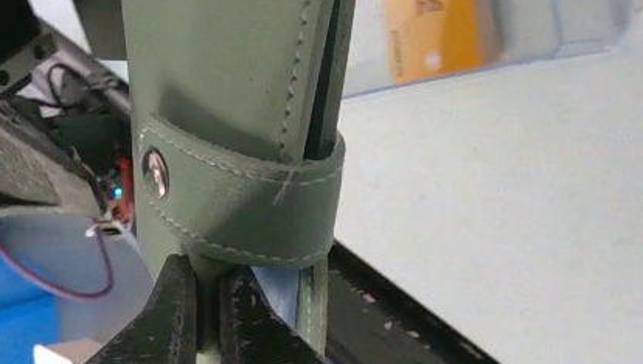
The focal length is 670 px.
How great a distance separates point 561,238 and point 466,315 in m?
0.074

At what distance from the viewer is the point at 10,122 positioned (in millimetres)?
155

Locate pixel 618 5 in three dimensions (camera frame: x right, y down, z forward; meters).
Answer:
(0.129, -0.078, 0.317)

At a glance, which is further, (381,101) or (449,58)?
(381,101)

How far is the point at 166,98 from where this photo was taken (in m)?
0.130

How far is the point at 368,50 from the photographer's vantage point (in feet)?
1.344

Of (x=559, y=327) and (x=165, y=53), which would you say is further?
(x=559, y=327)

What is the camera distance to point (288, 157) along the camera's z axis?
0.391 feet

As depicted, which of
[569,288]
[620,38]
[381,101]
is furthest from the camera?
[381,101]

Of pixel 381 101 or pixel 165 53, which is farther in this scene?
pixel 381 101

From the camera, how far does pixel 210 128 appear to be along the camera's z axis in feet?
0.412

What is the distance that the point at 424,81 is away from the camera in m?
0.371

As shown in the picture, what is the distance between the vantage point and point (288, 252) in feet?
0.417

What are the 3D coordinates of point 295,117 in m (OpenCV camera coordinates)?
(-0.005, -0.011, 0.114)

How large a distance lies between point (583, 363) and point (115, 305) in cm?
45.9

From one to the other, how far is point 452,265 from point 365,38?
14.2 centimetres

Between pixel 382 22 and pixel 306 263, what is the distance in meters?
0.291

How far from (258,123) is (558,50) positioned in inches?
10.08

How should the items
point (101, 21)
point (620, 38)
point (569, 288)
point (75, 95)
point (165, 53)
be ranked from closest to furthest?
point (165, 53) → point (101, 21) → point (620, 38) → point (569, 288) → point (75, 95)

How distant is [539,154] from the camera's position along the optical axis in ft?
1.156

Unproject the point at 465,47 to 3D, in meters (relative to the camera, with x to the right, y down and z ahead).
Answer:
(0.070, -0.067, 0.348)

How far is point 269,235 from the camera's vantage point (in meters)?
0.125

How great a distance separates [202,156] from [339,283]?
13.56 inches
